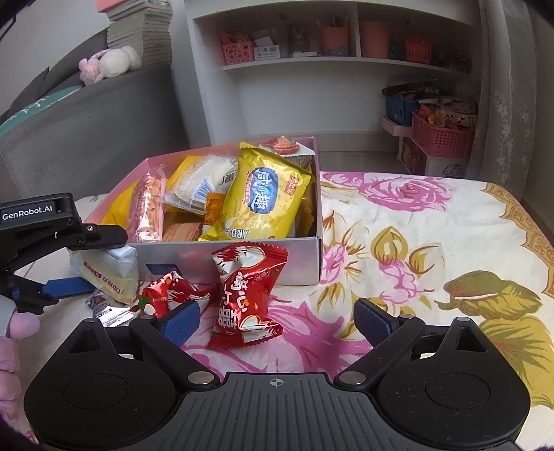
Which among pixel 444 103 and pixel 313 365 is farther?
pixel 444 103

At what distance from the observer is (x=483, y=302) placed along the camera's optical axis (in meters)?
0.151

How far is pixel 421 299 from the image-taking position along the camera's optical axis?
6.56 inches

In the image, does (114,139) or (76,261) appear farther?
(114,139)

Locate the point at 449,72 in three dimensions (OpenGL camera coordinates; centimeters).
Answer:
(65.2, 63.1, -65.9)

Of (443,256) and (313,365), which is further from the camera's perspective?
(443,256)

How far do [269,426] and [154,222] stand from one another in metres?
0.207

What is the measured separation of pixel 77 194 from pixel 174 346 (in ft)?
2.045

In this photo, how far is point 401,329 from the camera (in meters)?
0.079

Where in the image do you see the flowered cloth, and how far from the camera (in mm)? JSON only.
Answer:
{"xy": [433, 221], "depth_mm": 229}

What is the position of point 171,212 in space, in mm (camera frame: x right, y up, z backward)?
(-99, 26, -227)

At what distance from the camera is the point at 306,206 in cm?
19.6

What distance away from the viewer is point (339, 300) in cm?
17.8

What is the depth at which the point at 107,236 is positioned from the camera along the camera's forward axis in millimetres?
152

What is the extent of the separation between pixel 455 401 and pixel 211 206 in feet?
0.701

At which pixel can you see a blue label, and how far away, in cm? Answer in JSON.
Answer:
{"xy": [263, 197], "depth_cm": 18.3}

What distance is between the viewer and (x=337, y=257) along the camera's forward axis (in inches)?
8.23

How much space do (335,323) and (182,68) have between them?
44.00 inches

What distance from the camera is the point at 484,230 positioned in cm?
21.0
